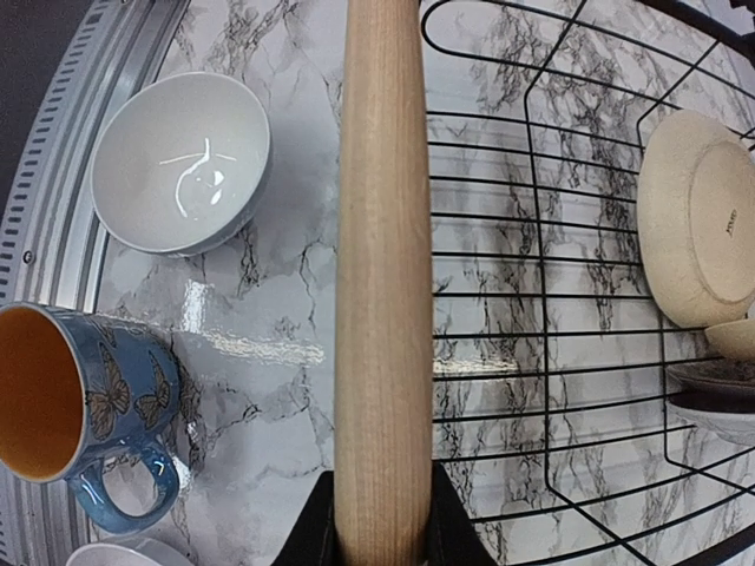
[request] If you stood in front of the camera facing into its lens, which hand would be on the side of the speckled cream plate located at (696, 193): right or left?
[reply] left
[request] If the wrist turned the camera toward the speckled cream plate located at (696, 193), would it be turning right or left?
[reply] right
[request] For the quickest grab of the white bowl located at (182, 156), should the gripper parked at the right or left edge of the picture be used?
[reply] left
